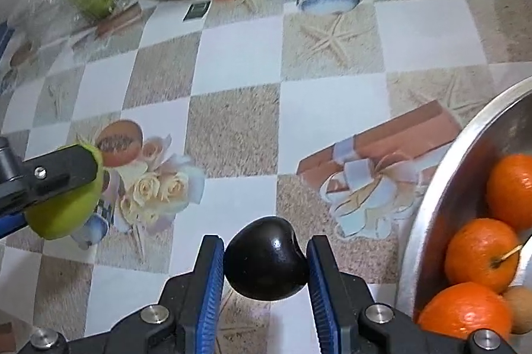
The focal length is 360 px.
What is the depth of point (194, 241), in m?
0.21
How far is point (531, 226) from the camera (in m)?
0.13
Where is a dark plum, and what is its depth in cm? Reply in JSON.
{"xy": [266, 267], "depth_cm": 11.3}
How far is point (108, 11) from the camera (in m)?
0.35
